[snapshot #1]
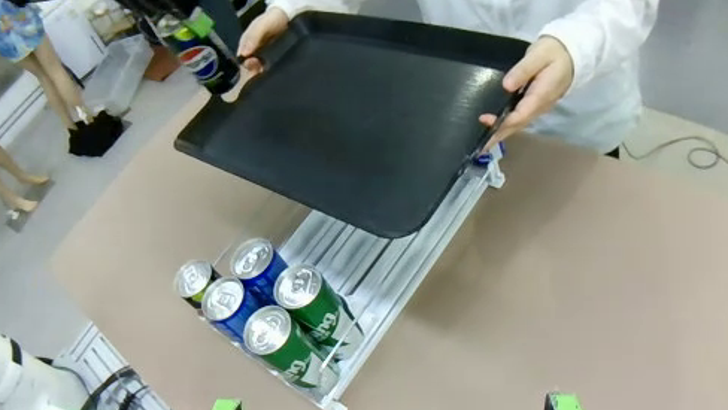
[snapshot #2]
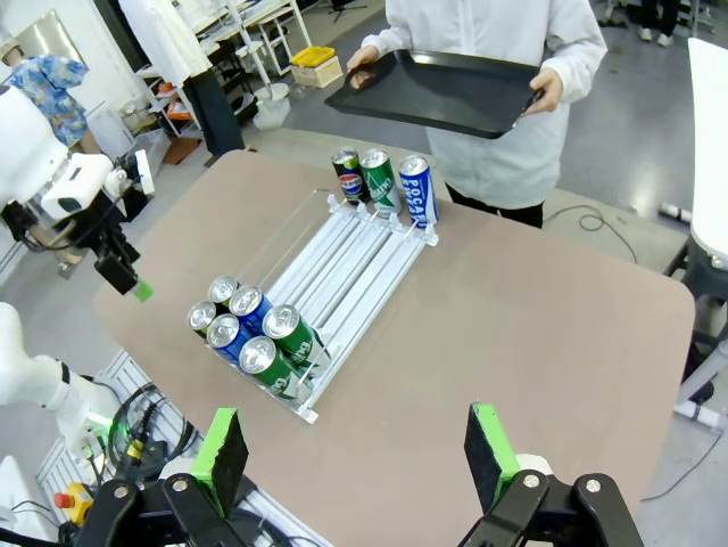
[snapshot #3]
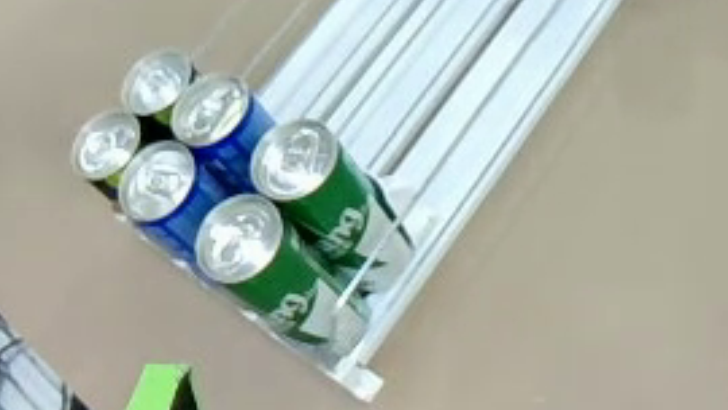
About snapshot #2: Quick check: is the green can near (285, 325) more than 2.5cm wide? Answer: Yes.
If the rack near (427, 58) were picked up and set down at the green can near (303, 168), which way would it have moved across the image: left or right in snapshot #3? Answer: Left.
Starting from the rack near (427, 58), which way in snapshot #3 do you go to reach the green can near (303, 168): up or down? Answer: Down.
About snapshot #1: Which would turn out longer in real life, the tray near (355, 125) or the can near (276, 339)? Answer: The tray.
